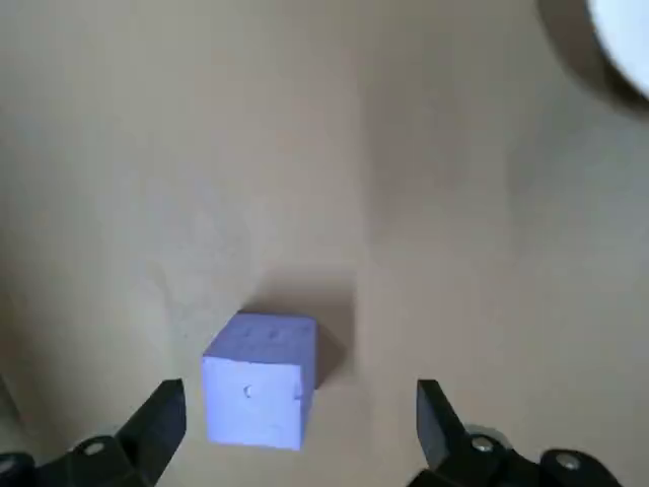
Determine whether the purple block seen at [260, 360] is within 0.053 metres of the end-effector fingertips. Return a boolean. -> false
